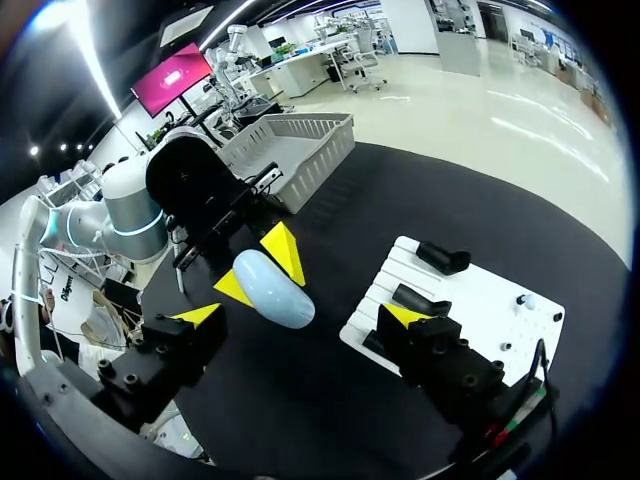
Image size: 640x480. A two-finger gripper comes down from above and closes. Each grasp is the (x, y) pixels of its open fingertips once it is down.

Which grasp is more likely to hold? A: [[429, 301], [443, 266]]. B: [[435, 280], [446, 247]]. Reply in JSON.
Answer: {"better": "B", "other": "finger_hits_object"}

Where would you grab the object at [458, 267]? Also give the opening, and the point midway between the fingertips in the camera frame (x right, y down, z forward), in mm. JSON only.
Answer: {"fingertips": [[434, 279], [446, 247]], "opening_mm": 46, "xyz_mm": [159, 36, 217]}

